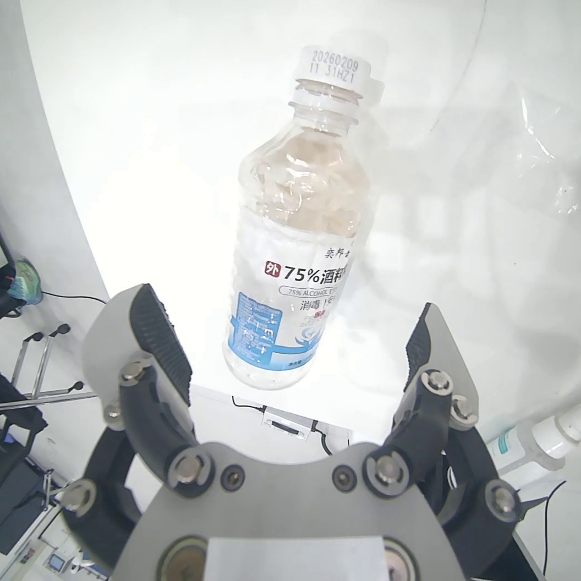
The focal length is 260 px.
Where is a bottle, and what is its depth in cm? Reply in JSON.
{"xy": [301, 220], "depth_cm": 11.3}
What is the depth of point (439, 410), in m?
0.076
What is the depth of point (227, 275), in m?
0.215
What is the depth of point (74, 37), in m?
0.149
